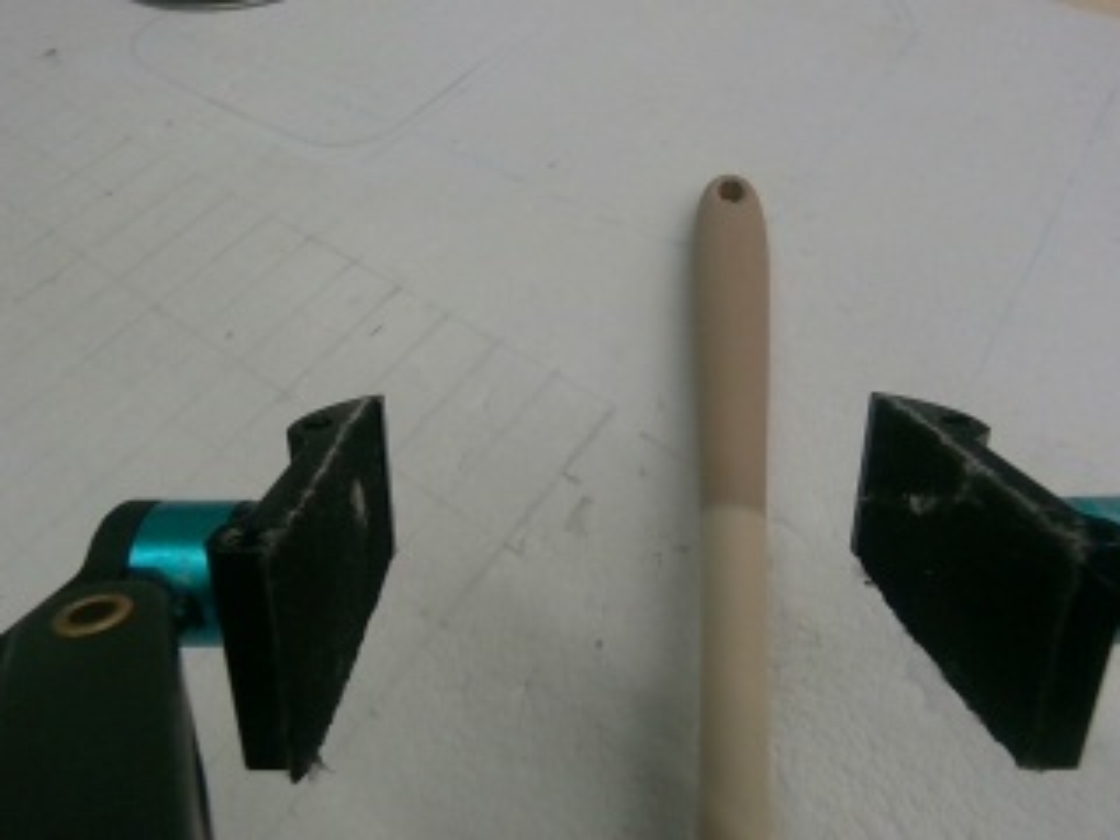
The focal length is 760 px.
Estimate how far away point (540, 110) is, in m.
0.279
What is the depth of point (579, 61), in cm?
29.6
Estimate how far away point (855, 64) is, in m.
0.287
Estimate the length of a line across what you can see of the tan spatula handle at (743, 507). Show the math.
Actual span: about 1.4 cm
Edge pixels: (703, 507), (766, 507)
Span in the image = 766 - 703 = 63 px
